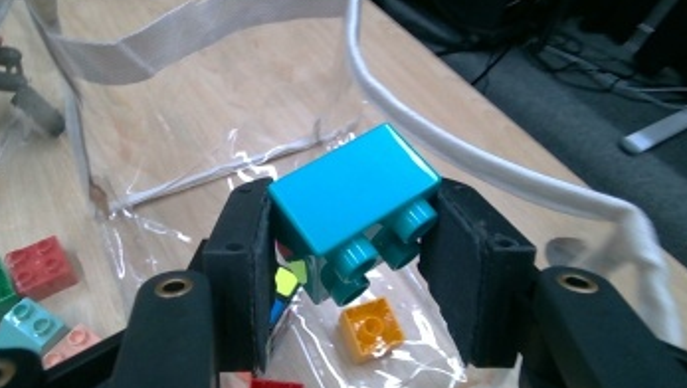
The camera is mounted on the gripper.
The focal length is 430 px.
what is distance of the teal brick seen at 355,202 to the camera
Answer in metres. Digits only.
0.078
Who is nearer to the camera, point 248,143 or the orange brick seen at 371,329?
orange brick seen at 371,329
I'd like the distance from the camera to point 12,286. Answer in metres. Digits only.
0.252
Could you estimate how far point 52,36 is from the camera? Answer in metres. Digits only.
0.167
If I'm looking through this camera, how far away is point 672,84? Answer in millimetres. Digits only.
1833
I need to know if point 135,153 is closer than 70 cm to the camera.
yes
